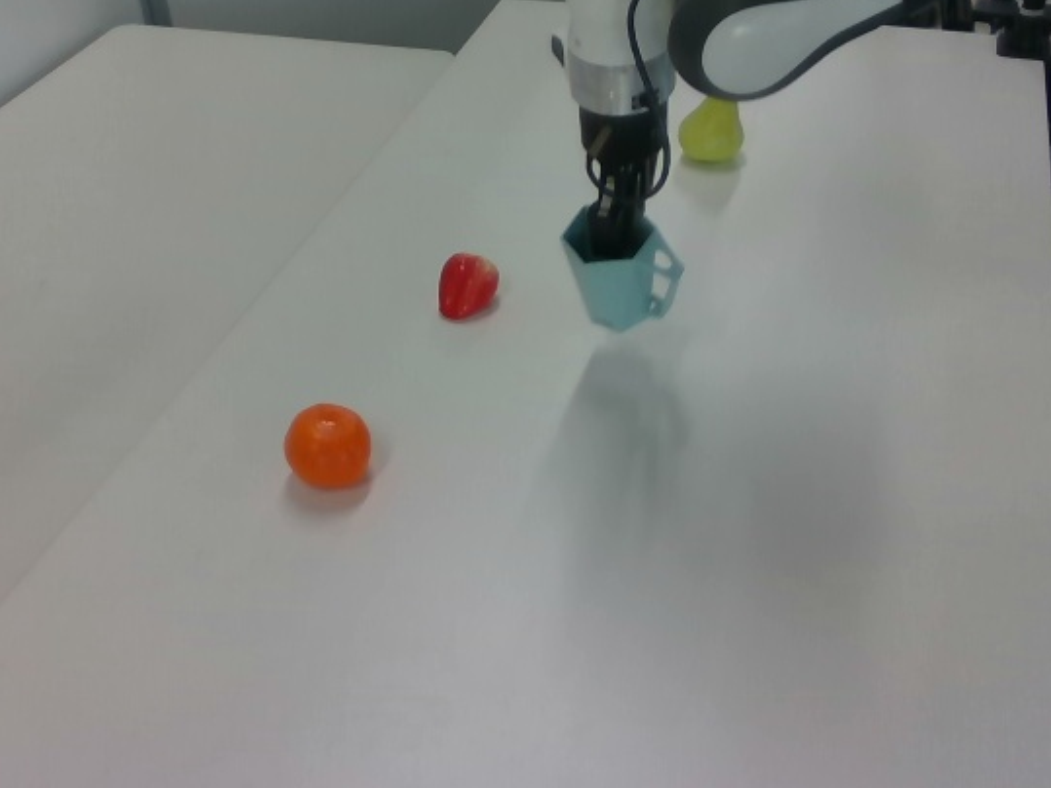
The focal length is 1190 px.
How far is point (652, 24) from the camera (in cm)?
91.8
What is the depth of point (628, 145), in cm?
99.4
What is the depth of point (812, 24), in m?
0.808
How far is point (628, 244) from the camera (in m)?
1.095
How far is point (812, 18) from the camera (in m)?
0.806
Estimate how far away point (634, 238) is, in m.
1.094
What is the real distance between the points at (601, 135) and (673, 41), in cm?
15.8
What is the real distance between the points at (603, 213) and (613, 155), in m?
0.051
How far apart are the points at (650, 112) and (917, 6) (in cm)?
23.4
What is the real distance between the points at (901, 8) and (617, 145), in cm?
25.8
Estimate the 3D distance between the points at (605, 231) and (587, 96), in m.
0.146
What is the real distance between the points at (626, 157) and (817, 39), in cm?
21.8
